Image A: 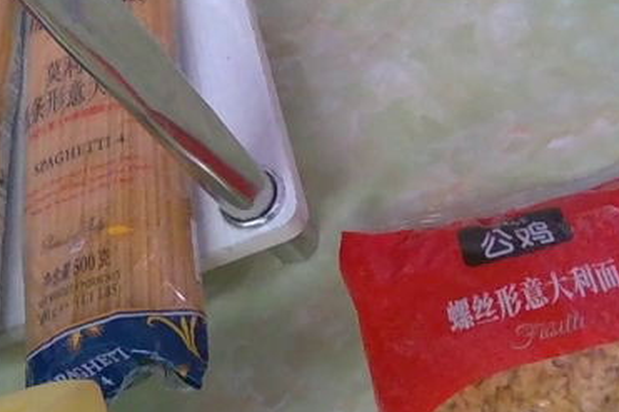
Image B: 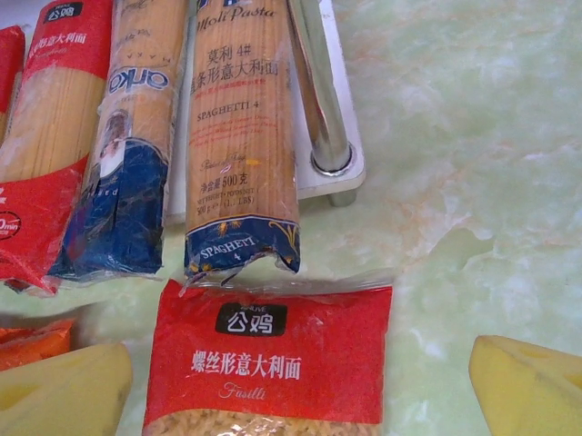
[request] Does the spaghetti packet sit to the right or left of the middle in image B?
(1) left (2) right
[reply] 1
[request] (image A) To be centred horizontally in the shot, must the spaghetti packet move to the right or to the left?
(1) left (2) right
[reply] 2
